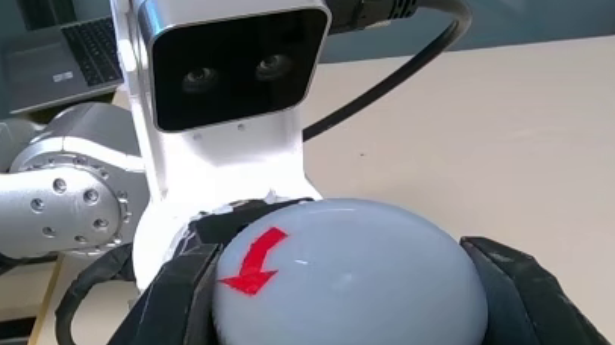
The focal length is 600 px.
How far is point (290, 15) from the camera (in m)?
0.148
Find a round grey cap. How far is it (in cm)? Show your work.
Position in the image: (352, 309)
Edge pixels: (214, 313), (487, 313)
Apparent size = 487 - 214 = 273 px
True size ≈ 5.1 cm
Distance = focal length · true size / apparent size = 600 · 5.1 / 273 = 11.2 cm
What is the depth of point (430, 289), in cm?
11.4
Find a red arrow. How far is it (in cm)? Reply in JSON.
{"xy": [250, 279], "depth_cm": 11.4}
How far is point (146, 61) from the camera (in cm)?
15.1
